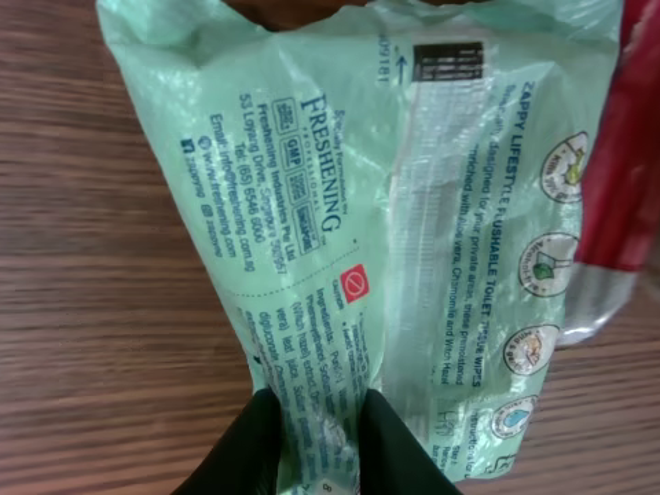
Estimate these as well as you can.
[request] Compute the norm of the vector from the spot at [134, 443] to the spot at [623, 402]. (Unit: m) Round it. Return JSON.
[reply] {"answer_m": 0.16}
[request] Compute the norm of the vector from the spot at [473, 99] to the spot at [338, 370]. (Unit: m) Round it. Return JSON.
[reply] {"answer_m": 0.05}
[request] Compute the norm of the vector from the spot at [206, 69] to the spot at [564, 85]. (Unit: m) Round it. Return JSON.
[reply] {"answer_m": 0.06}
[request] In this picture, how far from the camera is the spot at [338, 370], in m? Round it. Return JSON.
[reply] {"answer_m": 0.08}
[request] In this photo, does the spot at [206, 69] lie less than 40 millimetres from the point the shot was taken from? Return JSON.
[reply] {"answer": false}
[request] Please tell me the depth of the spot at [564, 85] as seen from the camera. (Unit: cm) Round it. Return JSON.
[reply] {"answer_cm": 8}
